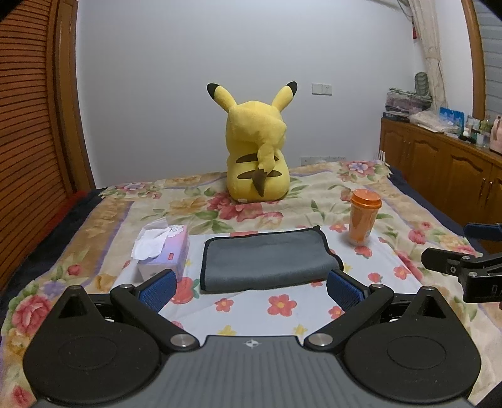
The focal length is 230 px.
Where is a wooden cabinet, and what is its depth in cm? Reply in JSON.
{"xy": [445, 176], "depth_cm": 109.5}
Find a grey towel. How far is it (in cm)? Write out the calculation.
Pixel: (267, 260)
Edge pixels: (201, 267), (332, 253)
Span in pixels = sqrt((332 - 201)**2 + (267 - 253)**2) = 132 px
Physical span ~ 29.9 cm
Distance from the camera = focal length * physical span / span in pixels = 230 * 29.9 / 132 = 52.1 cm
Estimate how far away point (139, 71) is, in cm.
133.6
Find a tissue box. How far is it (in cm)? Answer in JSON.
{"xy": [163, 251], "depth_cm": 46.7}
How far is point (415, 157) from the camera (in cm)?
137.4
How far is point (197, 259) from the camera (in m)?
0.538
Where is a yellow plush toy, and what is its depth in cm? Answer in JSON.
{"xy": [257, 157], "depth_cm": 75.0}
